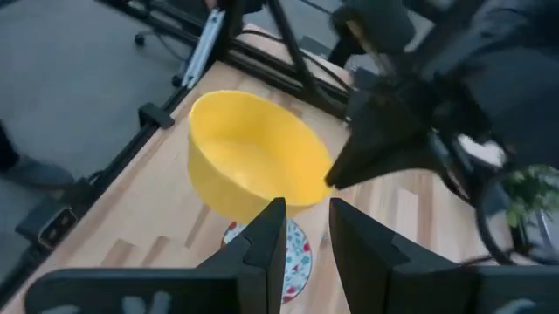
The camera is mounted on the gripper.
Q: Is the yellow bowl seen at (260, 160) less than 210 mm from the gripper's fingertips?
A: Yes.
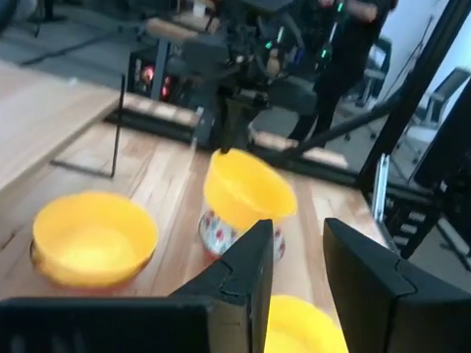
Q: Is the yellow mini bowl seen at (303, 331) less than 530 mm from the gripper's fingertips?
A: Yes.
